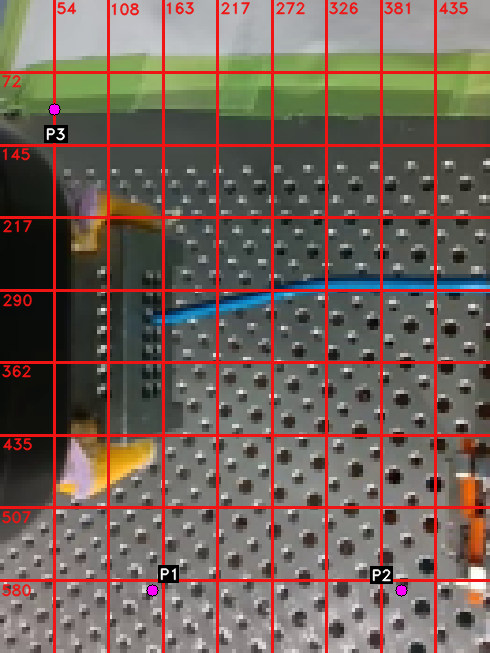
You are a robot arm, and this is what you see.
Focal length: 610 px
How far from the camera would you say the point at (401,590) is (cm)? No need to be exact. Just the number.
31
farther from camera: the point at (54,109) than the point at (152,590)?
Yep.
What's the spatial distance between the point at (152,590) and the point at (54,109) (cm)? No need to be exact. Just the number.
34
